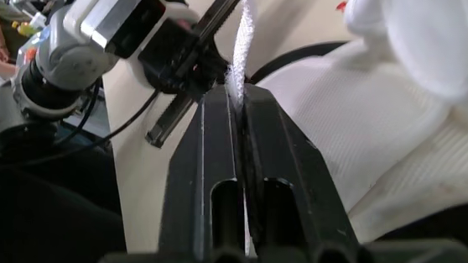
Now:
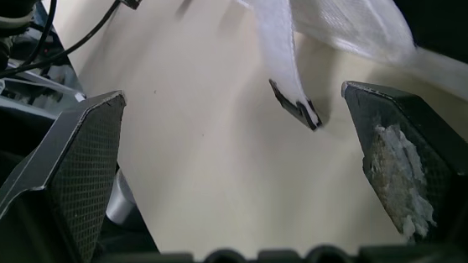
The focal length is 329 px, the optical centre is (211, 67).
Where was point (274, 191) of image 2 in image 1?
out of view
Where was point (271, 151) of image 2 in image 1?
out of view
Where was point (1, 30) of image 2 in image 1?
[48, 123]
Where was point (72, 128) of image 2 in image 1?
on the gripper
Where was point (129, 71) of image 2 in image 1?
[149, 188]
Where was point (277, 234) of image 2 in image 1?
out of view
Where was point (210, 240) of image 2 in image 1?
out of view
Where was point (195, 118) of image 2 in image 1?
out of view
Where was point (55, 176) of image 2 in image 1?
on the gripper
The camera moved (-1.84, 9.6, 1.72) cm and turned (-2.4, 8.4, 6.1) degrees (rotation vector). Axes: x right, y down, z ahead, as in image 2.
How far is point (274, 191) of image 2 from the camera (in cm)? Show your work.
Same point in image 1: out of view, so can't triangulate
Estimated depth ≈ 13.0 cm
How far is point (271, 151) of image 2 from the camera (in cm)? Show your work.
Same point in image 1: out of view, so can't triangulate
Estimated depth ≈ 13.8 cm
